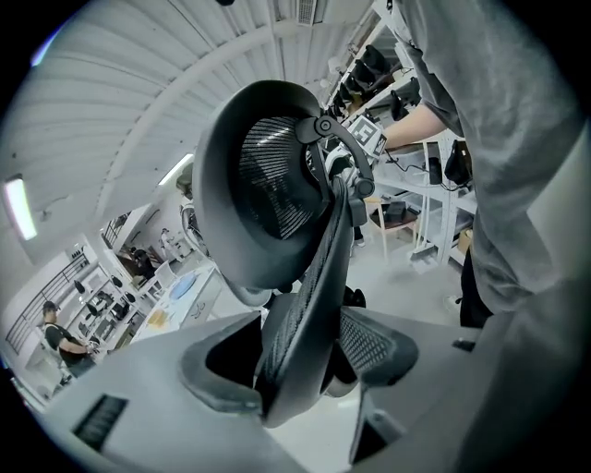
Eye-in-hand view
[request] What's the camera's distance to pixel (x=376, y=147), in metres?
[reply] 0.29m
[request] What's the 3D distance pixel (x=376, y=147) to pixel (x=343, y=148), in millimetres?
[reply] 92mm
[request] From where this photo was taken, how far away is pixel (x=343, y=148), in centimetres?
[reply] 34cm
